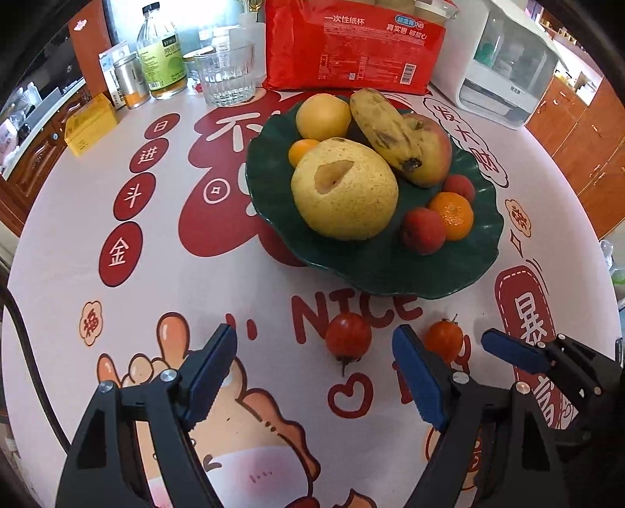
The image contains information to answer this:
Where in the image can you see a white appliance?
(508, 66)

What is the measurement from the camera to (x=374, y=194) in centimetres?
12.6

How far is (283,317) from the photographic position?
0.496ft

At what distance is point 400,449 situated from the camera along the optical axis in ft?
0.380

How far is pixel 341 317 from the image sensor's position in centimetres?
13.4

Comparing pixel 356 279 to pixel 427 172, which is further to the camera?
pixel 427 172

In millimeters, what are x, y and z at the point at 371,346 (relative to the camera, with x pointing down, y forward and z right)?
(53, 146, 39)

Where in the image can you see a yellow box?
(91,122)

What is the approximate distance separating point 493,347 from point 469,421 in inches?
4.50

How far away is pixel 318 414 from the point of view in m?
0.127

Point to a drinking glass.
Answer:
(225, 74)

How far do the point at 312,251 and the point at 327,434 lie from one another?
0.380 feet

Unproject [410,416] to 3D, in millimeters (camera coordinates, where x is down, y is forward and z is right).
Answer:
(101, 126, 66)

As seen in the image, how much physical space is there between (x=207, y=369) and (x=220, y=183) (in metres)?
0.168

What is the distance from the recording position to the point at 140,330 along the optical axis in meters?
0.138

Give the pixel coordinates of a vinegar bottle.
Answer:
(160,51)

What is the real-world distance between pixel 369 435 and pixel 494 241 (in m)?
0.179

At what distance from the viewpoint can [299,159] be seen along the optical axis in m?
0.178

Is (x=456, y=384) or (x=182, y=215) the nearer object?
(x=456, y=384)

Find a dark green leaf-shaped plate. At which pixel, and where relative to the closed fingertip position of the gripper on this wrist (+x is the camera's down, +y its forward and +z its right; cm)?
[390,273], offset (-2.9, 2.0, 5.2)

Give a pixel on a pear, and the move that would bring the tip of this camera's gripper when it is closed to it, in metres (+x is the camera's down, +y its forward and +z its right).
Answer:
(344, 187), offset (-0.077, -0.004, 0.019)

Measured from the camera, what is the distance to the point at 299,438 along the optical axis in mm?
119

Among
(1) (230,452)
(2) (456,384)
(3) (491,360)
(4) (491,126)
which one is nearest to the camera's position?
(2) (456,384)
